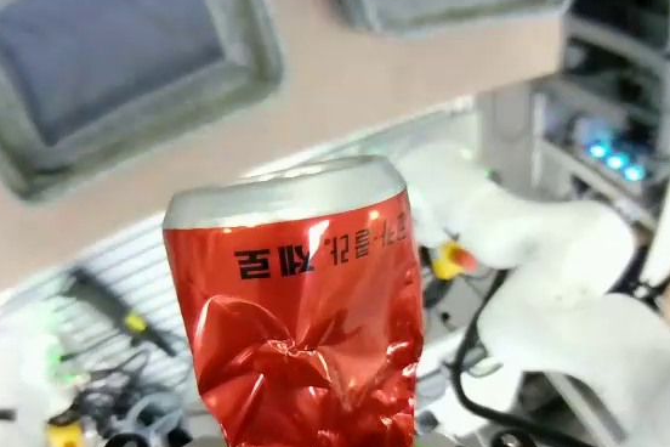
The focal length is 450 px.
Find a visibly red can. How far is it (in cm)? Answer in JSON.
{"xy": [294, 262], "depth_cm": 8.4}
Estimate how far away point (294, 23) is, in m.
0.407
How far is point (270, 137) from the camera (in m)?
0.486
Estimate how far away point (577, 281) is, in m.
0.456
